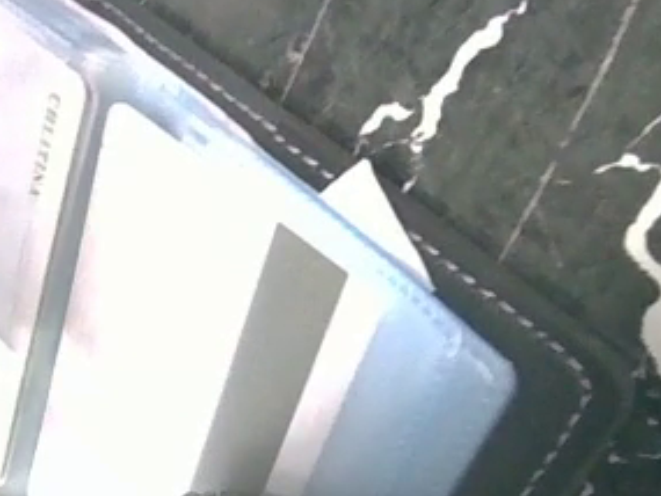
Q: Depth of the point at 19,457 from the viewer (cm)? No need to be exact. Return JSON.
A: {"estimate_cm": 18}
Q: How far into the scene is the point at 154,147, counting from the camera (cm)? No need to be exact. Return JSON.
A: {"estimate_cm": 14}
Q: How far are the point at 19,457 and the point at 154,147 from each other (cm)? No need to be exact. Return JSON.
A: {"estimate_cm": 7}
